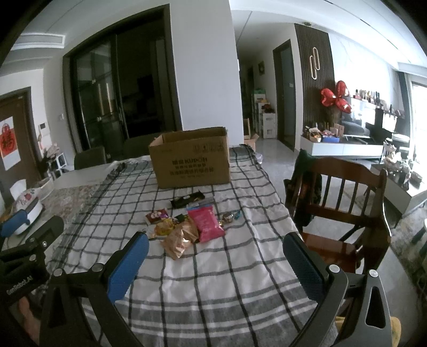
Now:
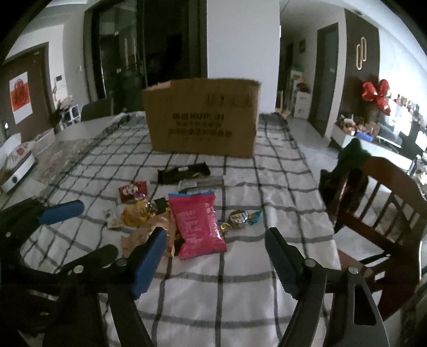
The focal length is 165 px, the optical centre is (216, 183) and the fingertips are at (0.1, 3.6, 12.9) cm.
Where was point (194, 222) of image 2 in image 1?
[205, 220]
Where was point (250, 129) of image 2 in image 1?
[225, 164]
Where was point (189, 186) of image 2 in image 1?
[194, 206]
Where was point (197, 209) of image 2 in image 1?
[205, 213]
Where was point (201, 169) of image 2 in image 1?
[198, 195]
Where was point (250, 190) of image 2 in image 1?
[232, 202]
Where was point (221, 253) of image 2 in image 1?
[222, 236]
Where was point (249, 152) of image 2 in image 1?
[227, 179]
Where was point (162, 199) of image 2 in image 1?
[180, 215]
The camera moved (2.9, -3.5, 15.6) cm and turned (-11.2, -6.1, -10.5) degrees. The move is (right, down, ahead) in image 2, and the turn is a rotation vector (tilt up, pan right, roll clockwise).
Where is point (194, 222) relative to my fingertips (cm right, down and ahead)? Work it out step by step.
In image 1: (205, 220)
Lens distortion: small
Corrected for the turn = (205, 220) rotated by (11.2, 6.1, 10.5) degrees = (219, 186)
Disparity in y = 186 − 222 = -36 px
Pixels from centre = 186 − 183 = 3 px
Depth = (focal length × move down − pixels from centre × move ahead) ÷ disparity = (165 × (-3.5) − 3 × 15.6) ÷ (-36) = (-577.5 − 46.8) ÷ (-36) = -624.3 ÷ (-36) = 17.3 cm
Right of the camera = (x − centre x) × depth ÷ focal length = (194 − 216) × 17.3 ÷ 165 = -2.3 cm
Down from the camera = (y − centre y) × depth ÷ focal length = (222 − 183) × 17.3 ÷ 165 = 4.1 cm
Offset = (right, down, depth) − fingertips = (-2.3, 4.1, 17.3) − (0.1, 3.6, 12.9) = (-2.4, 0.5, 4.4) cm
Between the fingers? no
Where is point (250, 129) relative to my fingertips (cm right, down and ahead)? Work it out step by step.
In image 1: (225, 164)
Lens distortion: small
Corrected for the turn = (225, 164) rotated by (11.2, 6.1, 10.5) degrees = (250, 134)
Disparity in y = 134 − 129 = 5 px, too small to triangulate
Estimated depth ≈ 28.9 cm
Right of the camera ≈ 6.3 cm
Down from the camera ≈ -10.2 cm
Offset = (right, down, depth) − fingertips = (6.3, -10.2, 28.9) − (0.1, 3.6, 12.9) = (6.2, -13.8, 16.0) cm
Between the fingers? no
